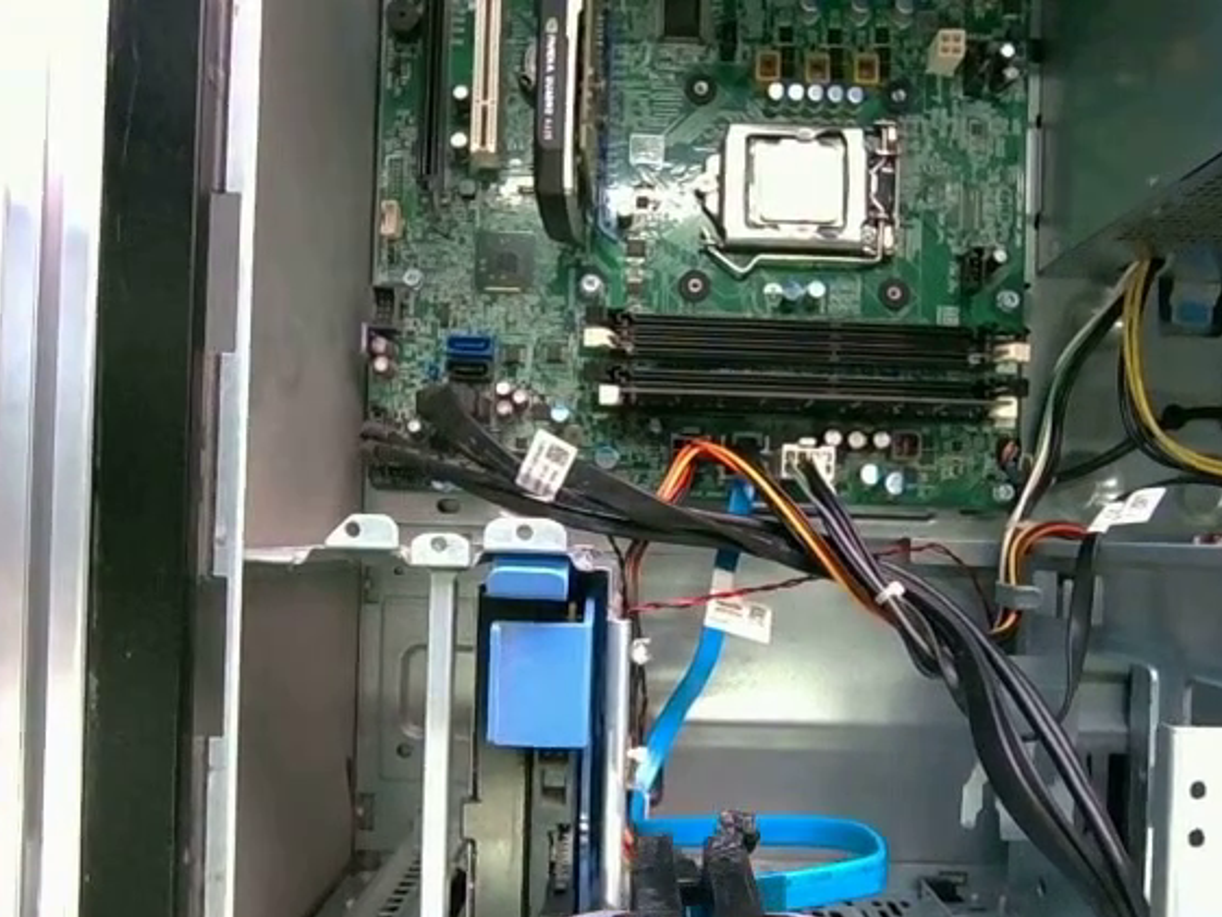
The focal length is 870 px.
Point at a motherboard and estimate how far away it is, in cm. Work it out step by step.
Position in the image: (674, 223)
Edge pixels: (376, 251), (1025, 256)
Apparent size = √((1025 − 376)² + (256 − 251)²) = 649 px
Physical size ≈ 24.3 cm
Distance = focal length × physical size / apparent size = 870 × 24.3 / 649 = 32.6 cm
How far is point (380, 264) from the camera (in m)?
0.319
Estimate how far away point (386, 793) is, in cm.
33.1
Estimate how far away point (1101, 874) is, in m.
0.212
